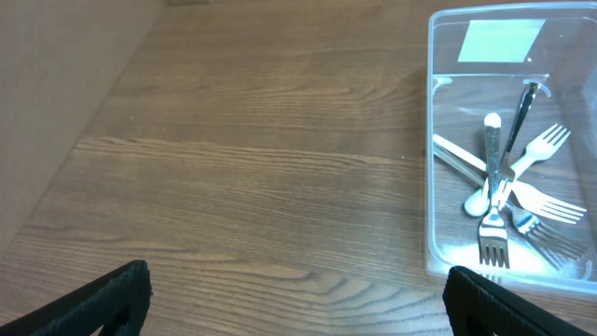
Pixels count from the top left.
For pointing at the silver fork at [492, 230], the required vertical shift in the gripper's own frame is down.
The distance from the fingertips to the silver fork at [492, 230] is 12.6 in.
